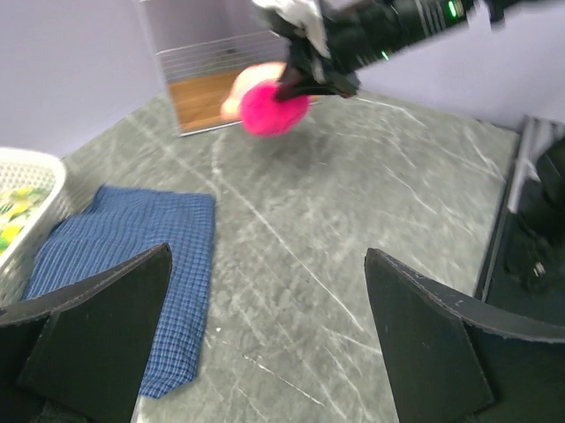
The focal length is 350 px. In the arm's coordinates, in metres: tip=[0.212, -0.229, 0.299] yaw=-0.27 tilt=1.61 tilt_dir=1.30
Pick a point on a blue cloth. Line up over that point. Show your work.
Blue cloth: pixel (126, 220)
Going straight down, the gripper lands at: (287, 409)
Error right in the picture ≈ -0.223 m
Error up in the picture ≈ 0.221 m
Picture right, in the arm's axes = (cos(yaw), sin(yaw)) = (cos(-0.27), sin(-0.27)) = (0.964, -0.267)
Picture up, in the arm's axes = (-sin(yaw), cos(yaw)) = (0.267, 0.964)
Move = error right × picture right + error up × picture up = -0.223 × (0.964, -0.267) + 0.221 × (0.267, 0.964) = (-0.156, 0.273) m
Goal = tip + move = (0.212, -0.229) + (-0.156, 0.273) = (0.056, 0.044) m
Length of the move = √((-0.156)² + 0.273²) = 0.314 m
Lined up before moving (within 0.02 m)? 0.314 ≥ 0.02, so no
